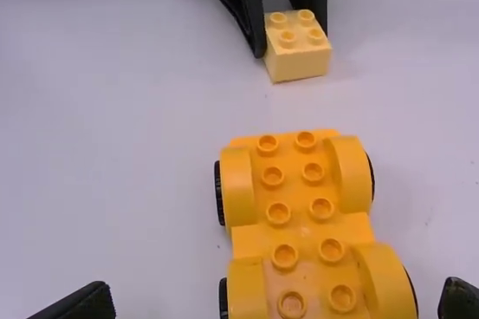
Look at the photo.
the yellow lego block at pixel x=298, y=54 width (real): 3 centimetres
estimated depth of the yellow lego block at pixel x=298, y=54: 18 centimetres
